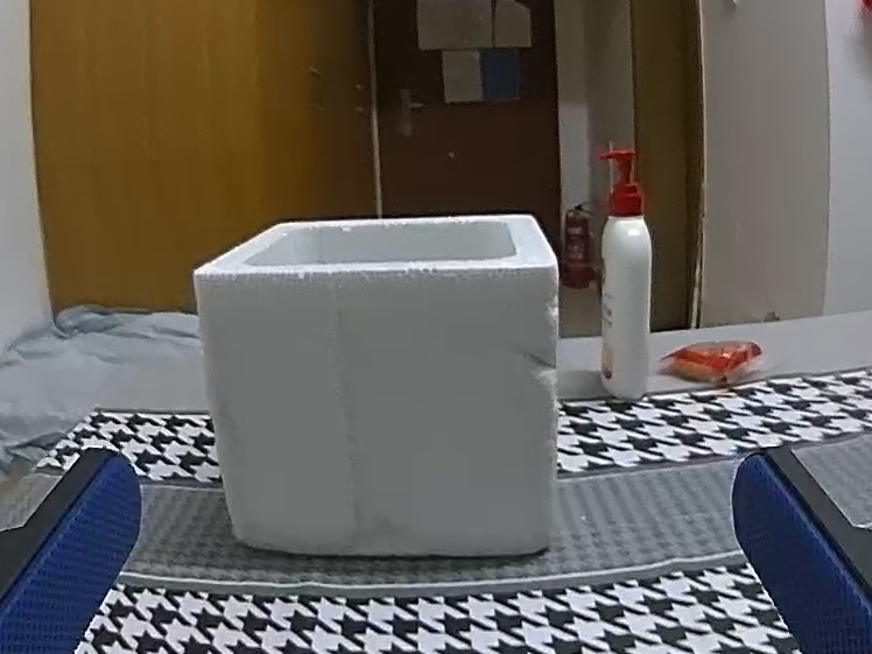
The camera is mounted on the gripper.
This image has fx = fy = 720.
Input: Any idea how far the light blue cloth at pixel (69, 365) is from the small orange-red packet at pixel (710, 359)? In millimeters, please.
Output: 1292 millimeters
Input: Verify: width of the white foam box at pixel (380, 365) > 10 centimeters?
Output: yes
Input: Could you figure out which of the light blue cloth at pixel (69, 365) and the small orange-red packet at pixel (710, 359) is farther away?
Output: the light blue cloth
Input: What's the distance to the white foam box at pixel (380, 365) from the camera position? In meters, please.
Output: 0.345 meters
